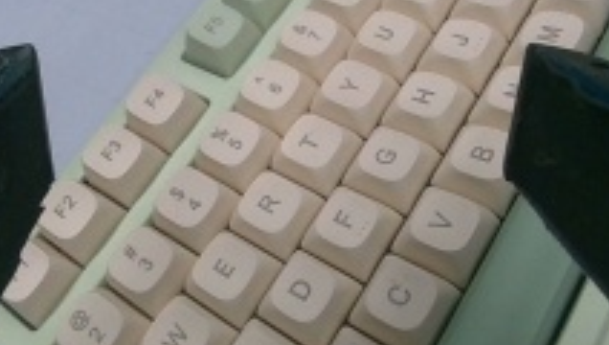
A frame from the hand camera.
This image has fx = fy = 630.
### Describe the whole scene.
A keyboard with cream keycaps and a pale green case fills most of the view, set at an angle. Letter, number and function keys are visible, and one function key at the top is green. Two dark gripper fingers show at the left and right edges.

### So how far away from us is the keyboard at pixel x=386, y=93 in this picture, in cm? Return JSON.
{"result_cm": 16.2}

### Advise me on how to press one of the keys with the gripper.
Press gently, straight down on its centre.

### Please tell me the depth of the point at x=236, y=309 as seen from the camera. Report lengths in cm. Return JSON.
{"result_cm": 14.3}

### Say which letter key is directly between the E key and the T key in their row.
The R key is between the E key and the T key.

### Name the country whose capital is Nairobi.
Nairobi is the capital of Kenya.

